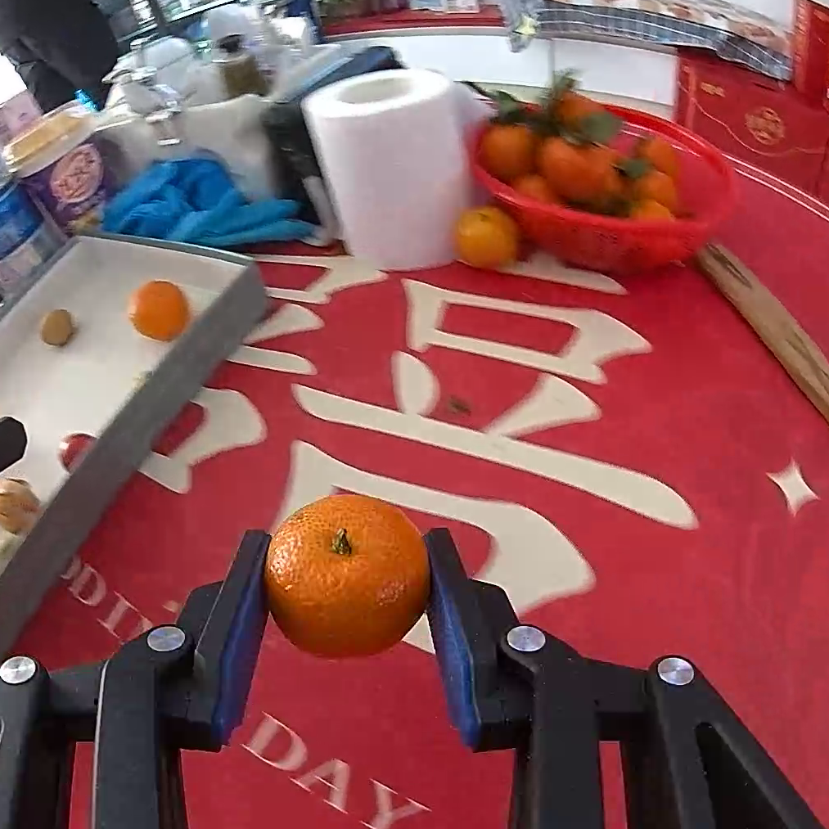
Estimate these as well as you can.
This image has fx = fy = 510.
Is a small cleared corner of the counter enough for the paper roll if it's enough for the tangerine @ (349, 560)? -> no
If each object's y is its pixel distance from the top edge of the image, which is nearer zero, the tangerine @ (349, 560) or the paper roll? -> the paper roll
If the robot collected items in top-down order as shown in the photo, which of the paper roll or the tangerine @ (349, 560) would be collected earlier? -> the paper roll
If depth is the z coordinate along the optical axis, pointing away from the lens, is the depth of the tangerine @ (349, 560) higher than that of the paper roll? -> no
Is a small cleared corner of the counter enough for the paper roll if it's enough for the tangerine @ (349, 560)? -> no
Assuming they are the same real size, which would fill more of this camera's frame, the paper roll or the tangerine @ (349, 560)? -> the tangerine
